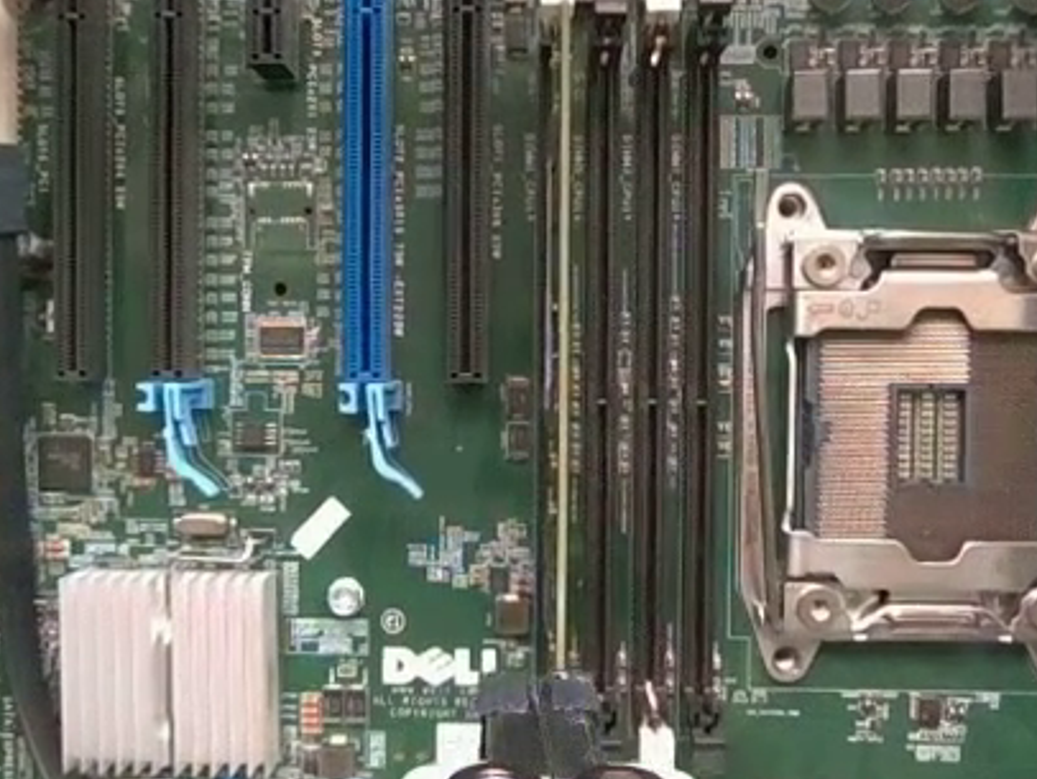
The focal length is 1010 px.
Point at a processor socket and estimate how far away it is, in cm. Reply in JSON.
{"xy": [936, 448], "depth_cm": 20.6}
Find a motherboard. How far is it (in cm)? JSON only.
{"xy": [690, 422], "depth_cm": 20.8}
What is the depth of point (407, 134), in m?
0.213
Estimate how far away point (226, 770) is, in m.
0.214
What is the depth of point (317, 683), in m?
0.217
